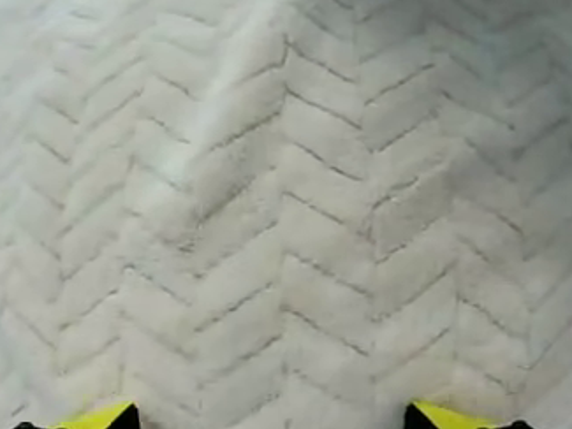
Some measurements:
From the camera, how far is the spot at pixel <7, 129>? (Unit: cm) Tell me briefly. Answer: I'd say 12.7 centimetres.
Work out how far the spot at pixel <484, 312> is from the camera's viewpoint. (Unit: cm) Tell me briefly. Answer: The spot at pixel <484, 312> sits about 9.7 centimetres away.
Along the viewing direction, how far away is the spot at pixel <506, 37>? (Unit: cm) Tell me briefly. Answer: 11.4 centimetres from the camera.
